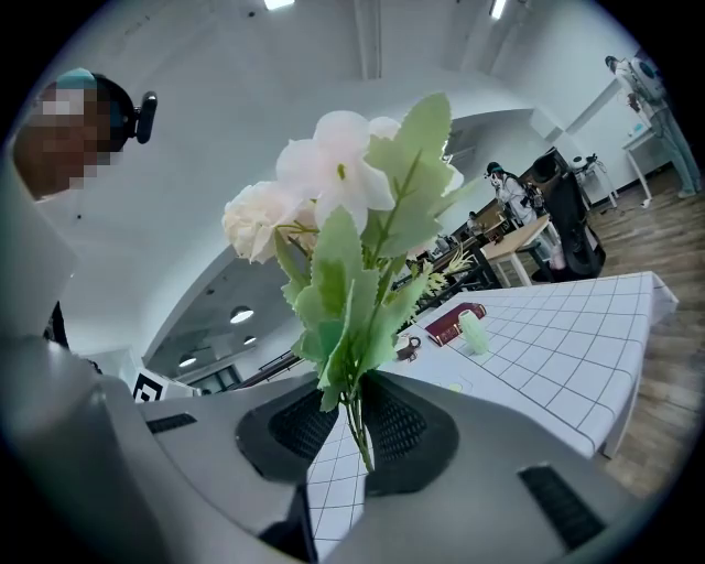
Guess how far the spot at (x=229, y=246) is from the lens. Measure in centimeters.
I'd estimate 132.1 cm.

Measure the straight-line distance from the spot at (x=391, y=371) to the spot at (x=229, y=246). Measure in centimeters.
roughly 164.2 cm

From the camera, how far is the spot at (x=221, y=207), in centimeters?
The camera is 130.3 cm from the spot at (x=221, y=207).

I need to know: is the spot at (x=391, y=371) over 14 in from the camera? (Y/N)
Y.

